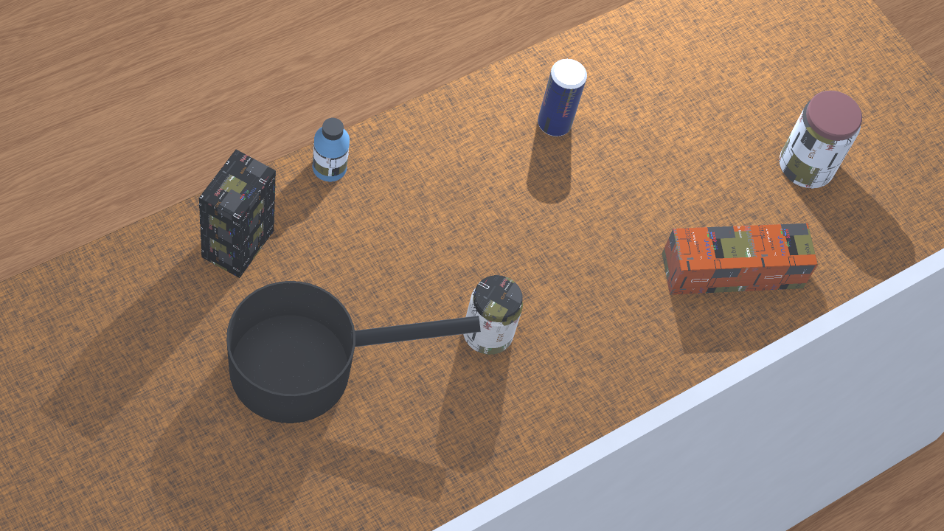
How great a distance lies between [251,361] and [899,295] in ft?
2.877

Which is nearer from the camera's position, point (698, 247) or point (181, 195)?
point (698, 247)

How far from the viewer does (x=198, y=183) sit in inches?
125.89

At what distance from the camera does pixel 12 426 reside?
2.178 metres

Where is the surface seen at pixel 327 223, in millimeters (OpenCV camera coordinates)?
(-208, -61, 2384)

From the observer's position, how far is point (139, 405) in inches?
87.18

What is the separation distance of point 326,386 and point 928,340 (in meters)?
0.814

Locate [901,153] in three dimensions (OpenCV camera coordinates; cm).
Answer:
(66.8, -17.5, 256.7)

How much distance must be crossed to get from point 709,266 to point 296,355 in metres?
0.594

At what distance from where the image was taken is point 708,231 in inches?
93.20

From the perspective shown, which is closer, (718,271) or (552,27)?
(718,271)

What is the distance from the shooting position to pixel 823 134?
2394 millimetres

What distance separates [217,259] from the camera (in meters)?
2.309

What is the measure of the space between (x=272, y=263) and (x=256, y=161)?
0.180 m

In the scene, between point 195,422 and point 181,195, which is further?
point 181,195

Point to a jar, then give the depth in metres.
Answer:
(495, 313), 2.217 metres

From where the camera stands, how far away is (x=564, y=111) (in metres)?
2.442

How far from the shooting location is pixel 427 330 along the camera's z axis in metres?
2.195

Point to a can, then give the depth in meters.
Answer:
(562, 96), 2.409 meters
